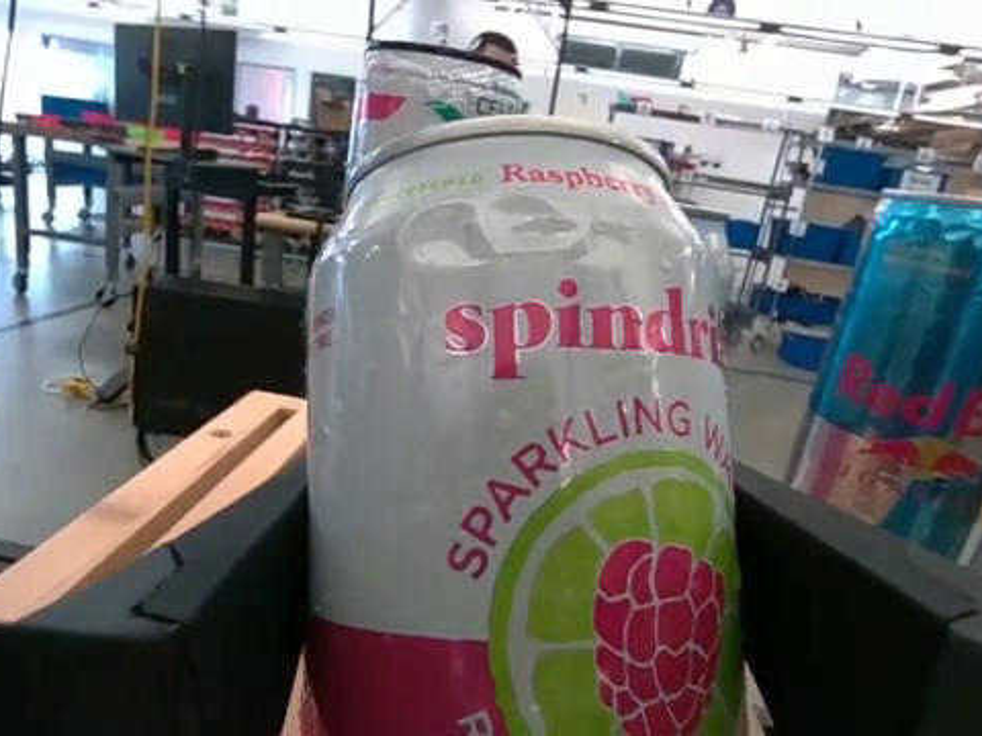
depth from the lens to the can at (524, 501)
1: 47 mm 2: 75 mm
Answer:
2
